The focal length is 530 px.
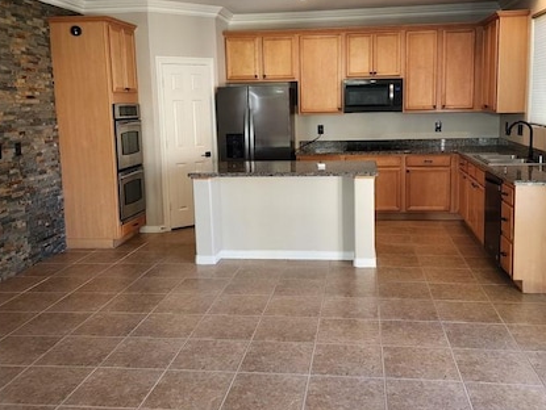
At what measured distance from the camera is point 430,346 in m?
3.20

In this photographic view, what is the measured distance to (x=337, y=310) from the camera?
12.5 ft

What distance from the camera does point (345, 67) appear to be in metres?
6.55

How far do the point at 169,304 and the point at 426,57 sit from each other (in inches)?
172

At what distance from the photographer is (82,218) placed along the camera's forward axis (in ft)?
18.8

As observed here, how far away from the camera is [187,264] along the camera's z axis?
504 cm

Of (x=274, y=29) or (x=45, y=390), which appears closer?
(x=45, y=390)

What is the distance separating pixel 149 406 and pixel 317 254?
8.58ft

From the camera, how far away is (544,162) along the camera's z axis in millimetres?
4888

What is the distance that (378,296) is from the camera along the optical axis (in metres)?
4.06

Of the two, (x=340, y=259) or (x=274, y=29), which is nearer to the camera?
(x=340, y=259)

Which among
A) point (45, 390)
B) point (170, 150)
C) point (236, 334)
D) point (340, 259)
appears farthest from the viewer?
point (170, 150)

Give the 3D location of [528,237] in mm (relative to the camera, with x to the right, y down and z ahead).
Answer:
(1930, 243, 3944)

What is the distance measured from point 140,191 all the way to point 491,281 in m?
3.87

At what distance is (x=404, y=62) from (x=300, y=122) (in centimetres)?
158

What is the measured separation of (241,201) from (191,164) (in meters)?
1.60

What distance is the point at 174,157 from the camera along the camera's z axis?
633 cm

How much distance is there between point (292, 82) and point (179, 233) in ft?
7.67

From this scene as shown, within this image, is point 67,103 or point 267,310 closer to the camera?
point 267,310

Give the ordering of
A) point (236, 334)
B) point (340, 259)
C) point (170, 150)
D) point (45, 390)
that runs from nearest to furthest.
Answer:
point (45, 390) < point (236, 334) < point (340, 259) < point (170, 150)

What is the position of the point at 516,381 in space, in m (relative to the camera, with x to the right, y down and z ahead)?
(1.27, 0.92, 2.75)

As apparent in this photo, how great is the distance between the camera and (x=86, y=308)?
406cm

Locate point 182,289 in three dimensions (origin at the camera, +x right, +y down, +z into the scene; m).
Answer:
(-0.73, 0.68, 4.37)
